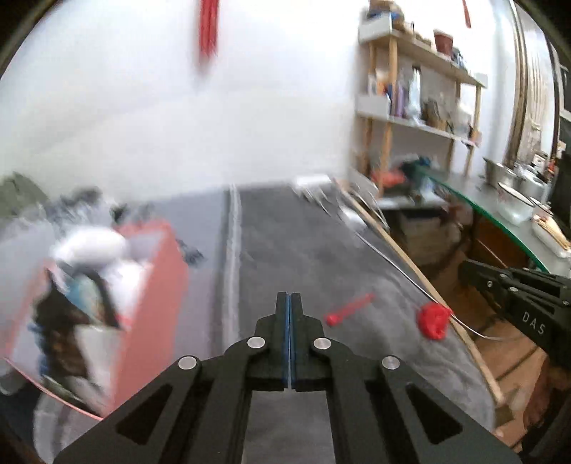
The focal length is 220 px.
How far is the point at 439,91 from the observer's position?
61.0cm

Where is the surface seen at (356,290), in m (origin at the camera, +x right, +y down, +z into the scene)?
(0.132, 0.091, 0.388)

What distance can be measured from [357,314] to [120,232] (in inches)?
18.02

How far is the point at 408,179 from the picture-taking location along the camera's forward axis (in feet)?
2.555

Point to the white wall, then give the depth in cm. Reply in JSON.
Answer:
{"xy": [143, 106], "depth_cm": 53.0}

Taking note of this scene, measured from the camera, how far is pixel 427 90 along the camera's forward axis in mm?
608

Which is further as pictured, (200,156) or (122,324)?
(200,156)

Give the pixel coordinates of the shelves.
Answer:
(428, 57)

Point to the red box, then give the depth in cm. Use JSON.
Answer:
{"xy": [157, 285], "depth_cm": 29.0}

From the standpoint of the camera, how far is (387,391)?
50 mm

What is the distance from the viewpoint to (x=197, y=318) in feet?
1.085

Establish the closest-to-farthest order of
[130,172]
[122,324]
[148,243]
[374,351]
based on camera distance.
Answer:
[122,324] < [374,351] < [148,243] < [130,172]

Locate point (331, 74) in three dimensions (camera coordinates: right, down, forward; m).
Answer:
(0.167, -0.602, 0.612)

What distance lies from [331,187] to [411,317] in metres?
0.490

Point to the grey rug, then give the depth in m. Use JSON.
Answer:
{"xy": [286, 249], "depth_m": 0.481}

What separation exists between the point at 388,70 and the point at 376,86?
8.2 cm

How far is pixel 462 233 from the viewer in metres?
0.921

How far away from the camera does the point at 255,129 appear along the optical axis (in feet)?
2.256

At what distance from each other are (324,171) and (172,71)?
2.264 feet

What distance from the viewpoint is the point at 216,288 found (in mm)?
386

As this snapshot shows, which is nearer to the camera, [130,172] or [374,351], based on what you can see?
[374,351]
